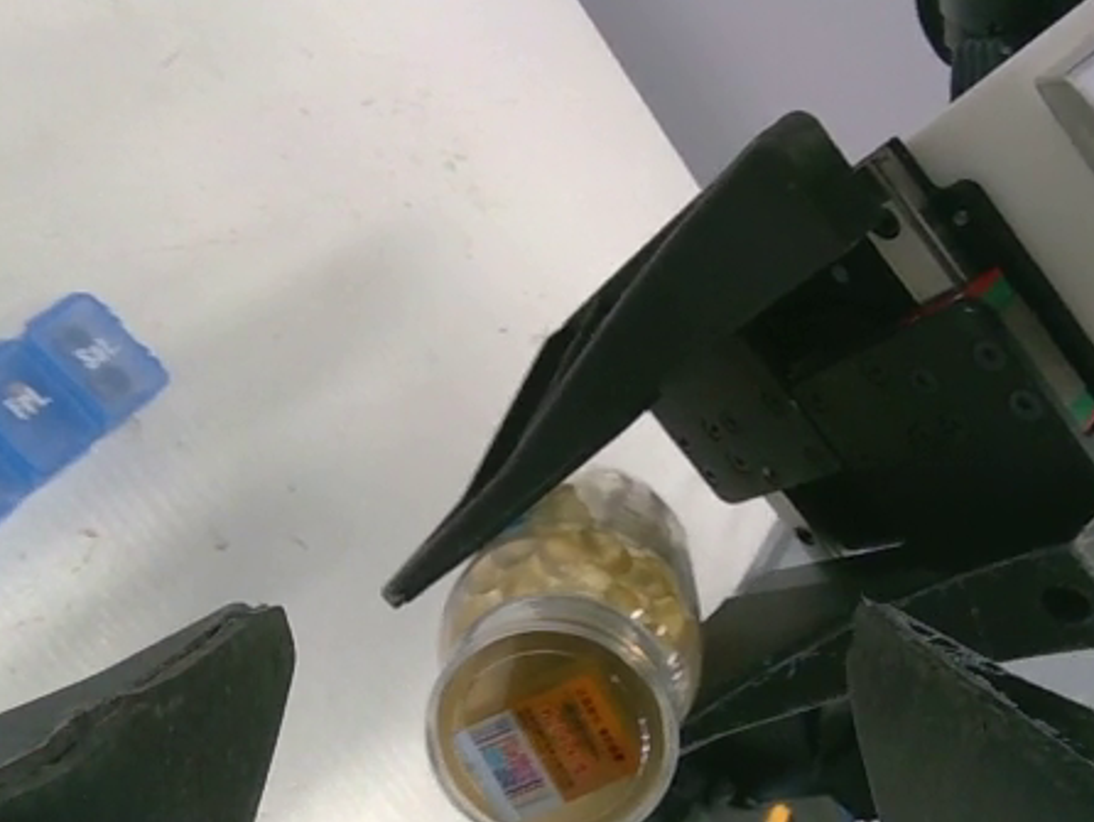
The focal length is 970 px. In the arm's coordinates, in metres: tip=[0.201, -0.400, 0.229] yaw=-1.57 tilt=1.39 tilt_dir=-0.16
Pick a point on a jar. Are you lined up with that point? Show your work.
Jar: at (565, 693)
Going straight down, the gripper lands at: (563, 624)
Error right in the image ≈ 0.002 m
Error up in the image ≈ -0.010 m
Image right, in the arm's axes = (cos(yaw), sin(yaw)) = (cos(-1.57), sin(-1.57)) = (0.001, -1.000)
Image up, in the arm's axes = (-sin(yaw), cos(yaw)) = (1.000, 0.001)
Move = error right × image right + error up × image up = 0.002 × (0.001, -1.000) + (-0.010) × (1.000, 0.001) = (-0.010, -0.002) m
Target = tip + move = (0.201, -0.400) + (-0.010, -0.002) = (0.191, -0.402) m
Length of the move = √((-0.010)² + (-0.002)²) = 0.010 m
Lined up (within 0.02 m)? 0.010 < 0.02, so yes
